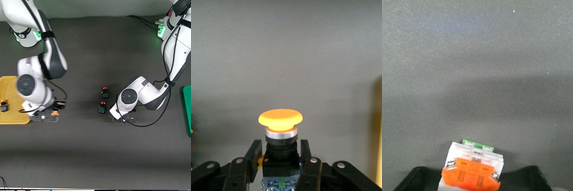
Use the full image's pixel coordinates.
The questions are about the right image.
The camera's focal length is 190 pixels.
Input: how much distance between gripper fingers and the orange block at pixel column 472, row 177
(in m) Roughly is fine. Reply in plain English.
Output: Around 0.05 meters to the orange block at pixel column 472, row 177.
